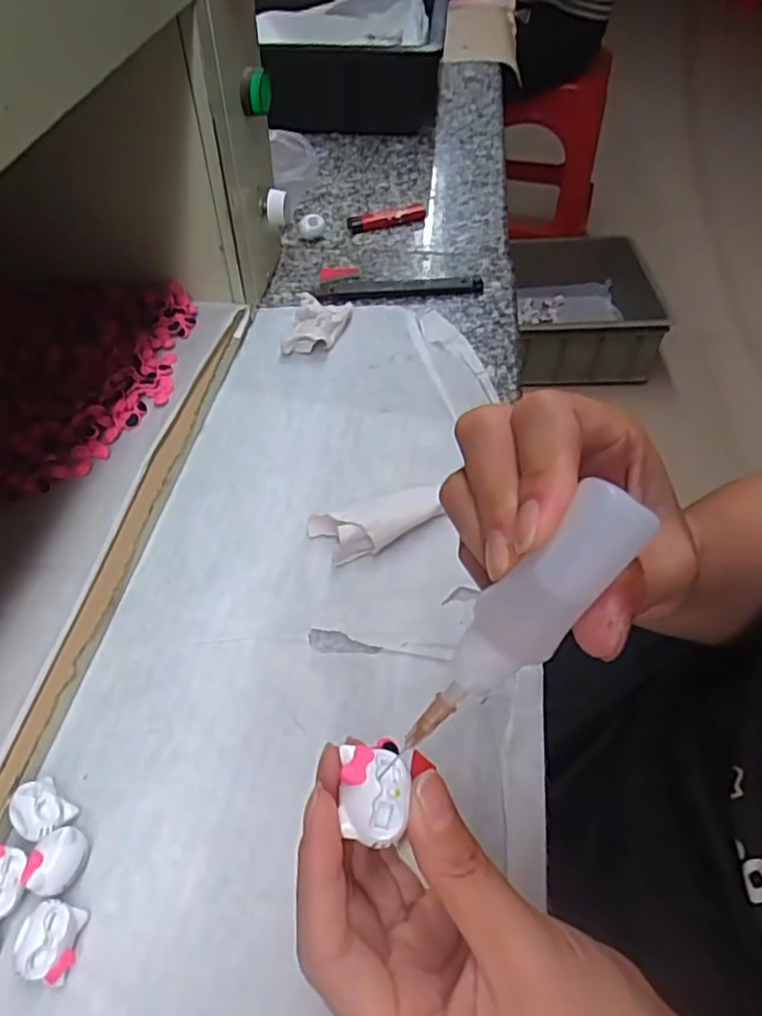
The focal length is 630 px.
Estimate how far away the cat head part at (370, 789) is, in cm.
18.1
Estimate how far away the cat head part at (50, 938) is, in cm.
24.8
